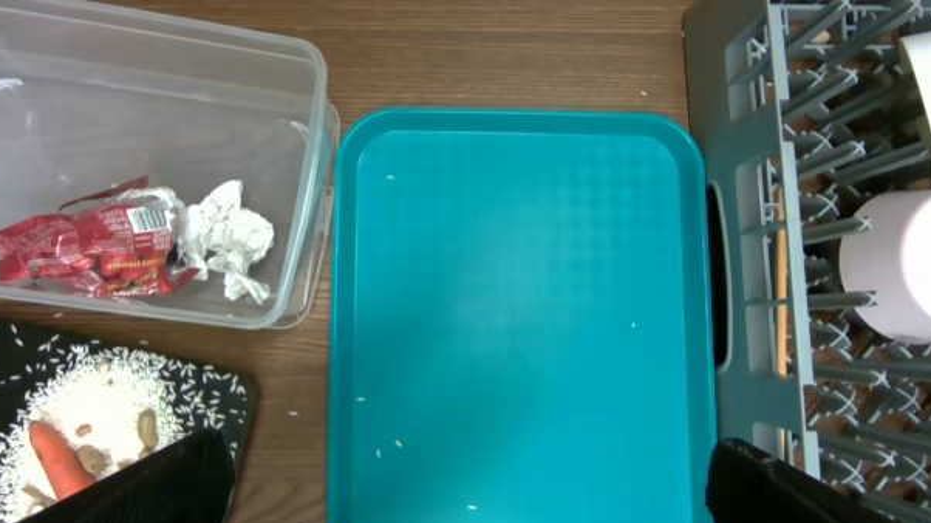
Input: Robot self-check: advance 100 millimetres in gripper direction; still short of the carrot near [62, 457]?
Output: Yes.
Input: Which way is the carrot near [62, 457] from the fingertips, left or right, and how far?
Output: Left by 0.301 metres.
